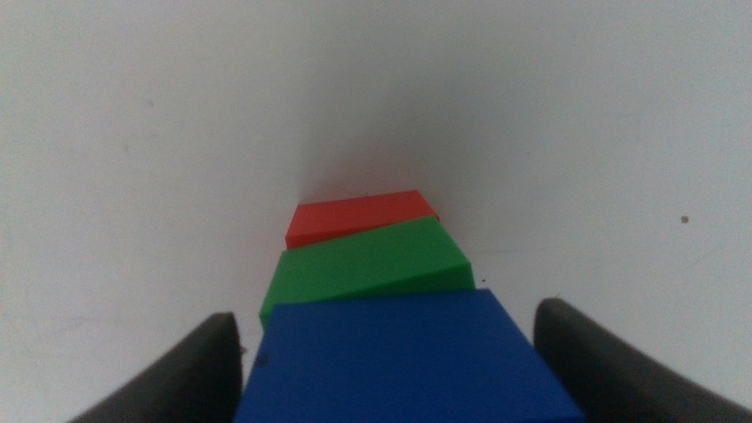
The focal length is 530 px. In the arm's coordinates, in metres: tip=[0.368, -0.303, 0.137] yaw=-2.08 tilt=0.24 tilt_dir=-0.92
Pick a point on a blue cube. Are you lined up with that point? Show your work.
Blue cube: at (400, 360)
Going straight down, the gripper lands at: (398, 341)
Gap right in the image ≈ -0.002 m
Gap up in the image ≈ 0.005 m, after correcting for the viewing angle (in raw pixels, the point is below the landing spot)
Image right, in the arm's axes = (cos(yaw), sin(yaw)) = (cos(-2.08), sin(-2.08)) = (-0.487, -0.873)
Image up, in the arm's axes = (-sin(yaw), cos(yaw)) = (0.873, -0.487)
Move = gap right × image right + gap up × image up = -0.002 × (-0.487, -0.873) + 0.005 × (0.873, -0.487) = (0.005, -0.001) m
Target = tip + move = (0.368, -0.303) + (0.005, -0.001) = (0.373, -0.304) m
Length of the move = √(0.005² + (-0.001)²) = 0.005 m
Lined up (within 0.02 m)? 0.005 < 0.02, so yes
